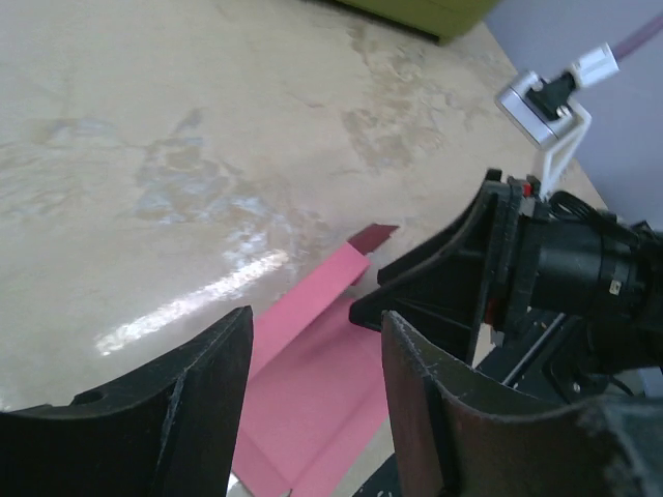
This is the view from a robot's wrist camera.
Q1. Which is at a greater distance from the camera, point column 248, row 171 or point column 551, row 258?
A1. point column 248, row 171

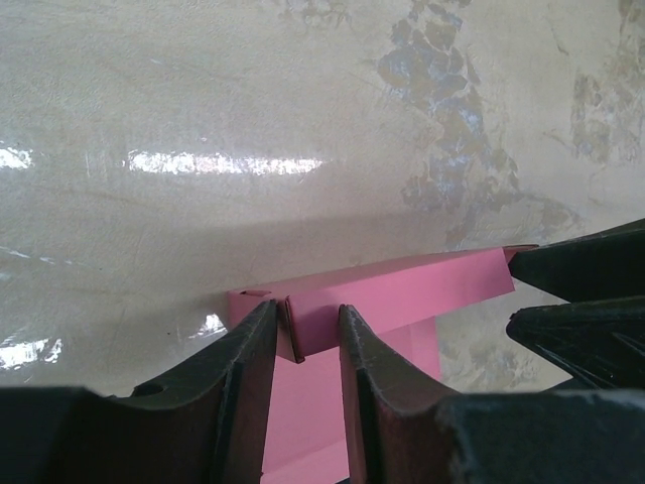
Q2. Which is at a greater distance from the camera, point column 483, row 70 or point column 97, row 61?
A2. point column 483, row 70

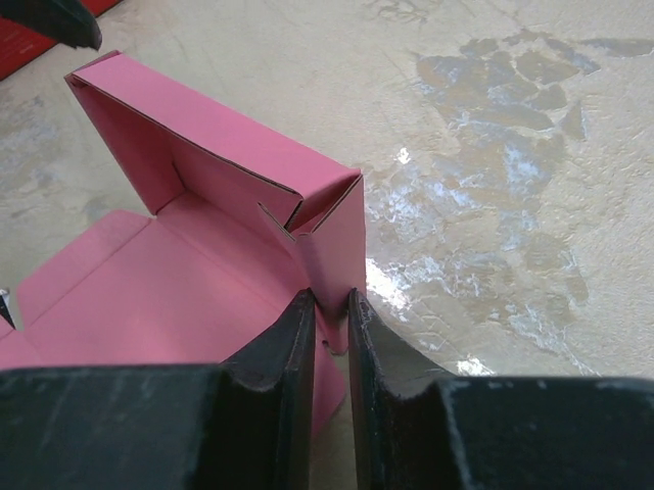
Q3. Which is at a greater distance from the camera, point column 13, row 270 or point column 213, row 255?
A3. point column 13, row 270

